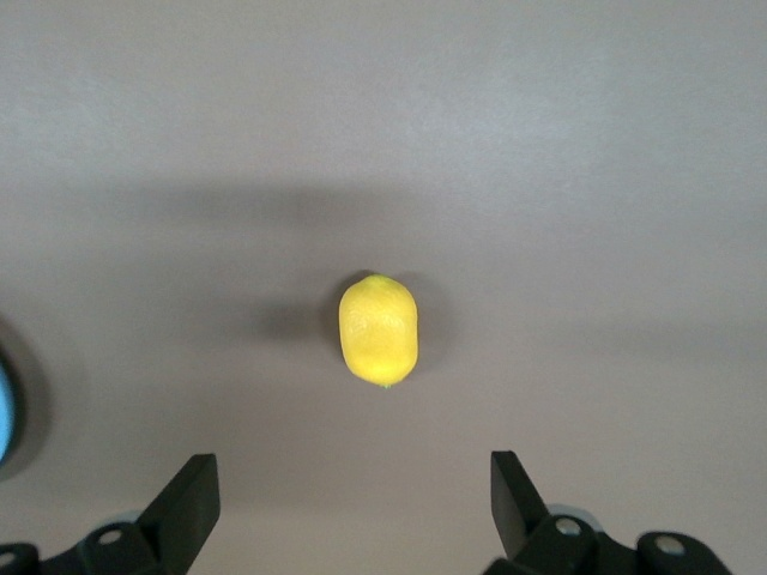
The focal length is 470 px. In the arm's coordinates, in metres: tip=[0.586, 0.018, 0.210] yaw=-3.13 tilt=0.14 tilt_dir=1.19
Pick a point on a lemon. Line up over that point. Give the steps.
Lemon: at (376, 310)
Spot straight below the gripper: (381, 318)
Offset right in the image ≈ -0.003 m
Offset up in the image ≈ 0.005 m
Image right, in the arm's axes = (cos(yaw), sin(yaw)) = (cos(-3.13), sin(-3.13)) = (-1.000, -0.012)
Image up, in the arm's axes = (-sin(yaw), cos(yaw)) = (0.012, -1.000)
Move = offset right × image right + offset up × image up = -0.003 × (-1.000, -0.012) + 0.005 × (0.012, -1.000) = (0.003, -0.005) m
New position = tip + move = (0.586, 0.018) + (0.003, -0.005) = (0.589, 0.013) m
Distance to move = √(0.003² + (-0.005)²) = 0.006 m
Lined up before the move (within 0.02 m)? 0.006 < 0.02, so yes
